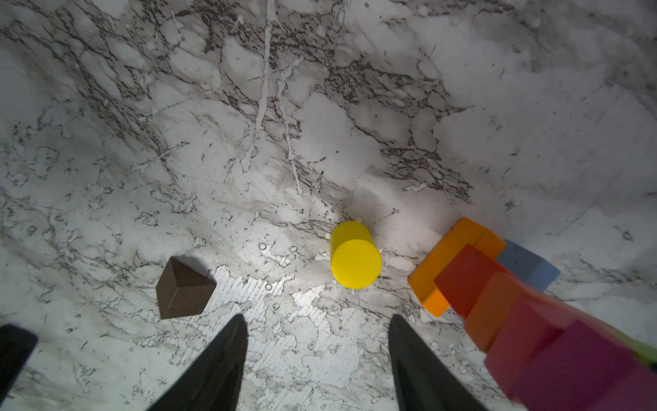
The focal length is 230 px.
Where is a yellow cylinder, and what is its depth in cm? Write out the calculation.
Location: (356, 258)
Endpoints: (330, 266), (374, 244)
Span in the image = sqrt((374 - 330)^2 + (266 - 244)^2) = 49 px
Actual span ≈ 2.8 cm
Depth = focal length * actual span / span in the image = 230 * 2.8 / 49 = 13.1 cm
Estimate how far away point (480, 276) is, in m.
0.110
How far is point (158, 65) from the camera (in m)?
0.144
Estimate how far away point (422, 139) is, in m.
0.148
